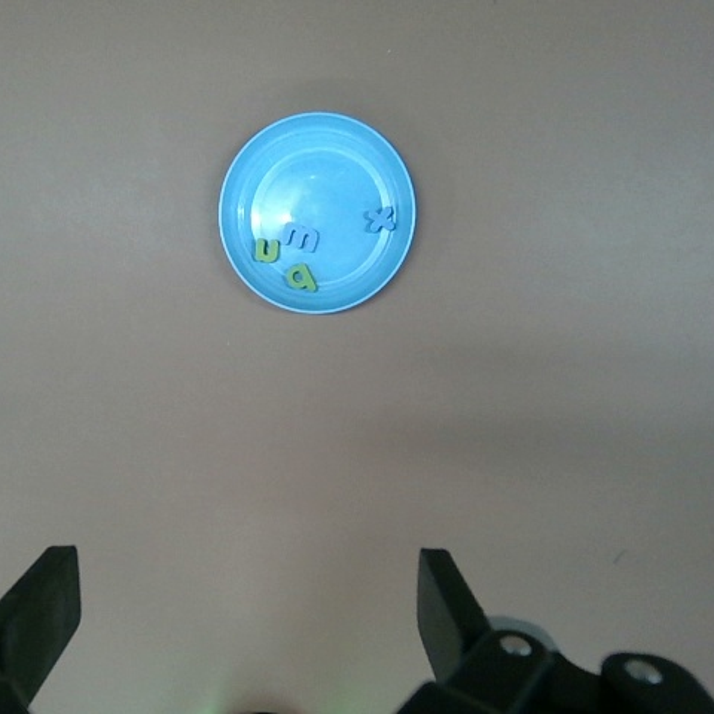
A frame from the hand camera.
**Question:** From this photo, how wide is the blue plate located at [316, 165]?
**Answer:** 200 mm or so.

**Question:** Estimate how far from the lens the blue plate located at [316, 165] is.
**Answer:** Its depth is about 593 mm.

